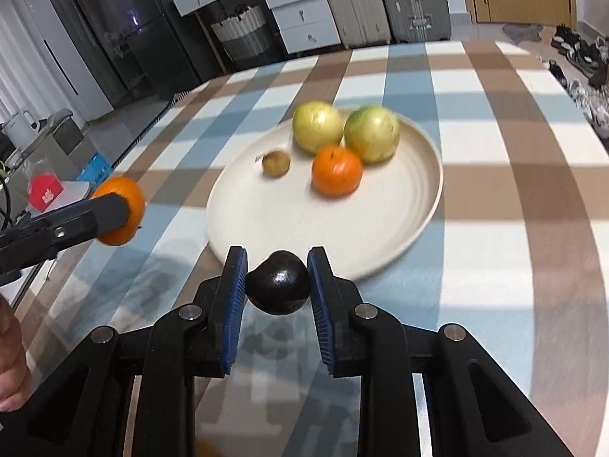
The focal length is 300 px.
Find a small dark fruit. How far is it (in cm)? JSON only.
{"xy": [278, 281], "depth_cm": 10.9}
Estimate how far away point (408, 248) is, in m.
0.187
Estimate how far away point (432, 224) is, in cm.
19.3
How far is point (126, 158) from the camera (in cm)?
49.9
